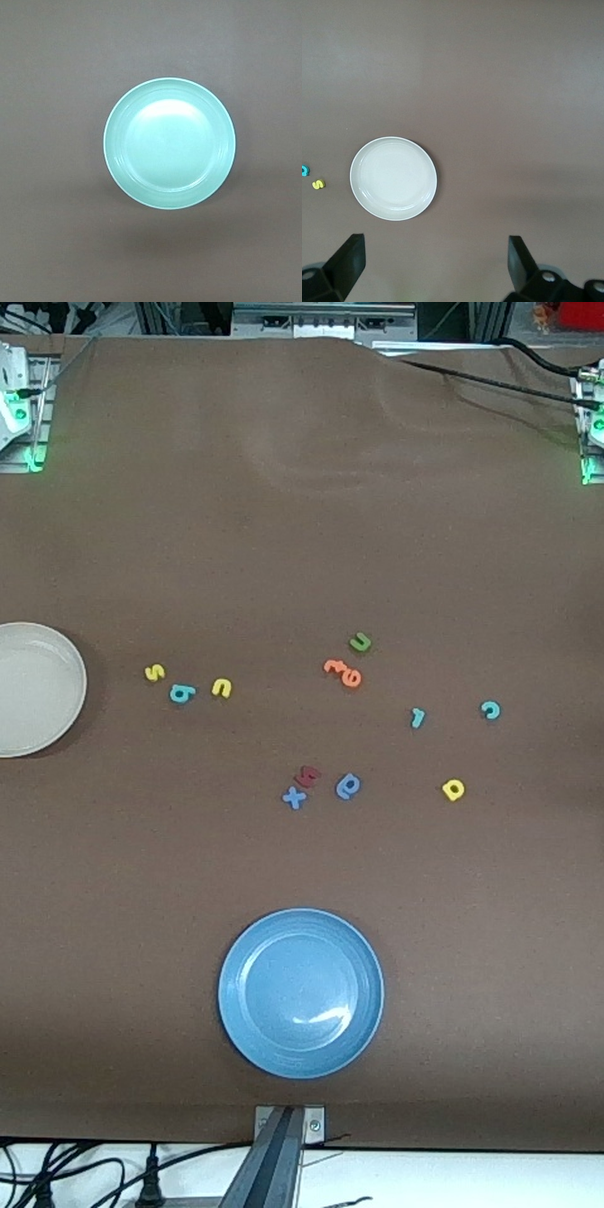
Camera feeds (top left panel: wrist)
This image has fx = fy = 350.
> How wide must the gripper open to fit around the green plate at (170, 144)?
about 19.8 centimetres
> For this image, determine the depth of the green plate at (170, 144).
about 54.1 centimetres
